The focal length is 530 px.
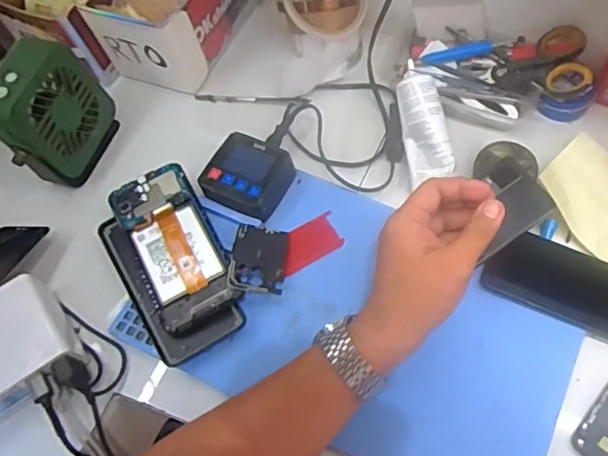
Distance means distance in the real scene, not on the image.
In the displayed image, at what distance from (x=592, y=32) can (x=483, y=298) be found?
0.300 meters

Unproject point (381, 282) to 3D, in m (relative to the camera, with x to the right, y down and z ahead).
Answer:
(0.058, 0.040, 0.378)

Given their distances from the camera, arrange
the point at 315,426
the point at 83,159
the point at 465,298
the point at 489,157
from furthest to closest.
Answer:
1. the point at 83,159
2. the point at 489,157
3. the point at 465,298
4. the point at 315,426

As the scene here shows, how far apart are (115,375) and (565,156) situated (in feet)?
1.533

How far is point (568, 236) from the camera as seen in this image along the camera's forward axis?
46.7 centimetres

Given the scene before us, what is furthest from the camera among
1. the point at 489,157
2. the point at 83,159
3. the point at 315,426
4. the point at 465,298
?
the point at 83,159

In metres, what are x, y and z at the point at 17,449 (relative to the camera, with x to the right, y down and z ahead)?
(-0.230, 0.184, 0.471)

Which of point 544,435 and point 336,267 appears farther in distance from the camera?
point 336,267

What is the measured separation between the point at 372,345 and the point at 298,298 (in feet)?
0.414

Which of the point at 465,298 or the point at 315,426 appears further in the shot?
the point at 465,298

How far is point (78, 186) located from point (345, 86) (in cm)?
29.1

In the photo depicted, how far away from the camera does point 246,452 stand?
1.207 ft

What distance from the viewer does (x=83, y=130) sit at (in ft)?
1.849

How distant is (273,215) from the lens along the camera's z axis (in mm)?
521

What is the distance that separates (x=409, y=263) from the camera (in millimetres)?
367

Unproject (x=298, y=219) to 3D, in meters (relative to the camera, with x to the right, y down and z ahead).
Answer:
(-0.002, -0.008, 0.521)

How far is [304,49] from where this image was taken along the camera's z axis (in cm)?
59.2

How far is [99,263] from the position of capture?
21.63 inches

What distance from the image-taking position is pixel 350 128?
55.6cm

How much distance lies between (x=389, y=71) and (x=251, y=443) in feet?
1.303

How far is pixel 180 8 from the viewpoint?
0.551 metres

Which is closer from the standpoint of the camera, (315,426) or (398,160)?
(315,426)

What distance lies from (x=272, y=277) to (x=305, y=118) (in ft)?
0.592
